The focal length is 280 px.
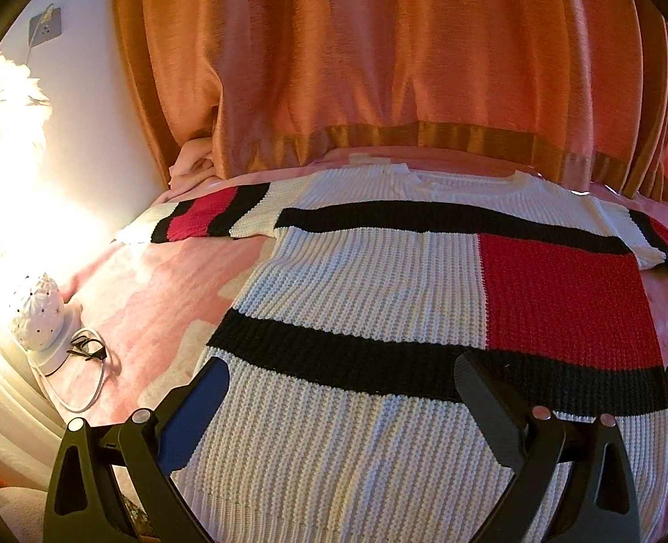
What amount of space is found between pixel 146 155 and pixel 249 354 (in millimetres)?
571

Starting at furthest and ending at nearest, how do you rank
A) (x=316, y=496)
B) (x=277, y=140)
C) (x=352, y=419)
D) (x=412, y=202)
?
(x=277, y=140), (x=412, y=202), (x=352, y=419), (x=316, y=496)

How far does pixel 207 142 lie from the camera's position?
0.455 metres

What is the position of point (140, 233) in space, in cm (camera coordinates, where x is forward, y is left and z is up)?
(45.5, 39.0, 8.2)

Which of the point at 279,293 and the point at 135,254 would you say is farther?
the point at 135,254

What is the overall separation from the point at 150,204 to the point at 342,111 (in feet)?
1.599

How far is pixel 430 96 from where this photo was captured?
39.2cm

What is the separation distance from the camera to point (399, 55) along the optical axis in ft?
1.150

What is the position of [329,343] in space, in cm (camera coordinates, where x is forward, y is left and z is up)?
(21.1, 0.4, -5.7)

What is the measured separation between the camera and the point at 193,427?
0.073 metres

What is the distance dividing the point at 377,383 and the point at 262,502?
11.6 centimetres

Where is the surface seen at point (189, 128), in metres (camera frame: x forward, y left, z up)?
(0.421, 0.273, 0.274)

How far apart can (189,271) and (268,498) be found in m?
0.280

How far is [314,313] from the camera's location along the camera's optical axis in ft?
0.777

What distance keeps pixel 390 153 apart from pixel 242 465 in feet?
1.719

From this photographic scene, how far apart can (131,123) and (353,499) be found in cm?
72.1

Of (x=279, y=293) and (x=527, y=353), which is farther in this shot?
(x=279, y=293)

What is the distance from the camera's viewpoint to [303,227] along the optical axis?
0.339 metres

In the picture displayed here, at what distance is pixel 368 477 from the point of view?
13.1 centimetres

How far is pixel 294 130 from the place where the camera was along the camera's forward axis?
46.4 centimetres

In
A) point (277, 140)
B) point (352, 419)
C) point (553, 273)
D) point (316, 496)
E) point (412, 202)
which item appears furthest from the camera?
point (277, 140)

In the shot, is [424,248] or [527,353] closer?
[527,353]

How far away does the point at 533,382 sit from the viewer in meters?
0.154
